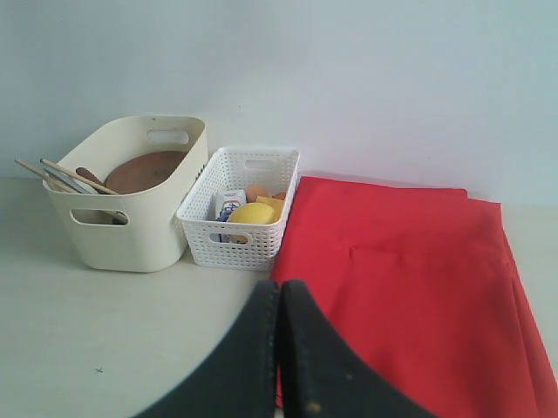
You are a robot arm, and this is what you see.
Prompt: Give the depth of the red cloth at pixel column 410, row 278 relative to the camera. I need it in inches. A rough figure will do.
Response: approximately 22 in

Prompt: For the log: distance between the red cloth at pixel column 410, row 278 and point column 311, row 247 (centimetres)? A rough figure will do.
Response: approximately 13 cm

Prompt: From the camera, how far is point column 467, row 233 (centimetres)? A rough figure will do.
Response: approximately 61 cm

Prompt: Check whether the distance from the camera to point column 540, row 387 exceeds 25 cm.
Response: yes

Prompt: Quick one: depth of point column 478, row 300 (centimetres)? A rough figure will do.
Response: approximately 51 cm

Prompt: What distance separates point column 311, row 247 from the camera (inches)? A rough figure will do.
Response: approximately 23 in

